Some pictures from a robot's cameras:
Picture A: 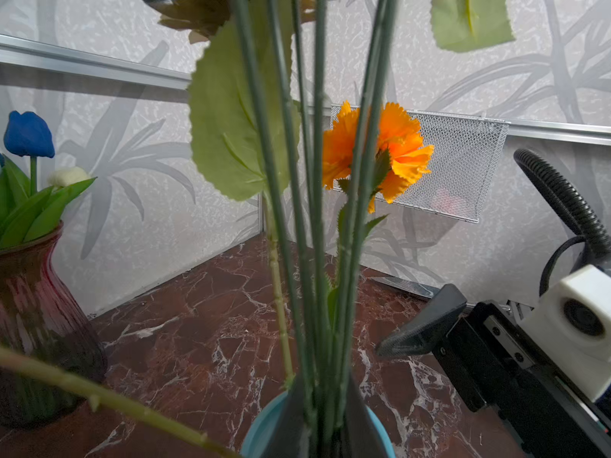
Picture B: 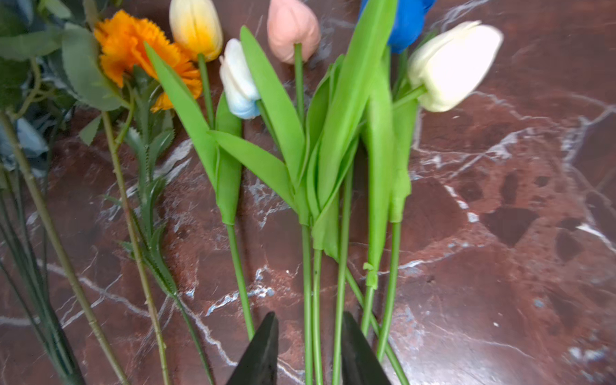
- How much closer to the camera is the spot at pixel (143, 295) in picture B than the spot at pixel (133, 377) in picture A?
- 8.2 in.
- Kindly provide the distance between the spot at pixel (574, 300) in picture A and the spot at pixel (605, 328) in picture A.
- Approx. 0.6 in.
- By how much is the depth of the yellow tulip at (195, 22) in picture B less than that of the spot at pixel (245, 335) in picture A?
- 12.0 in.
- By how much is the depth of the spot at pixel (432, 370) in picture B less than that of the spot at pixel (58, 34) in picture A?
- 10.2 in.
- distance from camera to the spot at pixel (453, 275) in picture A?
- Approx. 25.2 in.
